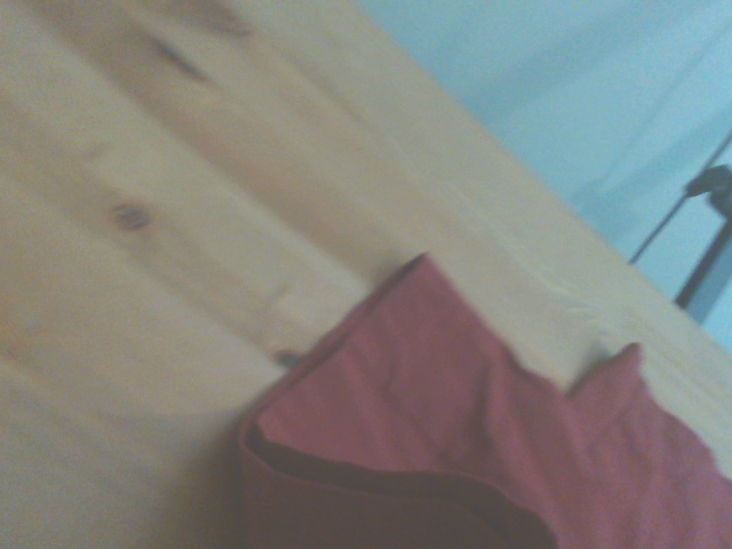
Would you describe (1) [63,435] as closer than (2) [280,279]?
Yes

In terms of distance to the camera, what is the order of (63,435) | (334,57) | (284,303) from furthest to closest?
(334,57)
(284,303)
(63,435)

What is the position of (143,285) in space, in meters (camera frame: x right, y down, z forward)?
(-0.070, 0.001, 0.221)

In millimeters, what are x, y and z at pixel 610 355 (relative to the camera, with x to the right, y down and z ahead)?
(137, 40, 387)

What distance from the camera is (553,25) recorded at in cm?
67.5

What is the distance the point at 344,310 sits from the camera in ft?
0.892

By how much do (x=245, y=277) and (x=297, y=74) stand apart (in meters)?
0.118

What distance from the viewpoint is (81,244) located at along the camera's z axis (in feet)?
0.701

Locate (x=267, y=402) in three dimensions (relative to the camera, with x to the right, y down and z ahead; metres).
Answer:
(-0.032, 0.040, 0.231)

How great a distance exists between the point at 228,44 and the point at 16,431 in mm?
187

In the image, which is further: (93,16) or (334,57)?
(334,57)

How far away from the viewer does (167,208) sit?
239mm

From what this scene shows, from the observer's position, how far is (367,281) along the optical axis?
0.287 meters

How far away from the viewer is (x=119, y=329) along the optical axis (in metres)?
0.210

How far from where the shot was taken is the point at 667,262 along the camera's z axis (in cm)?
82.7

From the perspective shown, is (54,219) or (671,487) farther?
(671,487)

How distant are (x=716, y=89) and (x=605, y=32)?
0.439ft

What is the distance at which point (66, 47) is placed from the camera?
0.800 feet

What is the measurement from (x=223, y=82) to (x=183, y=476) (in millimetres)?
162

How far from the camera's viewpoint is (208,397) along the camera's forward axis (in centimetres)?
21.9

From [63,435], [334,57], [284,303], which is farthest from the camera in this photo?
[334,57]

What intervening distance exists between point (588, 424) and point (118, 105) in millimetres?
248
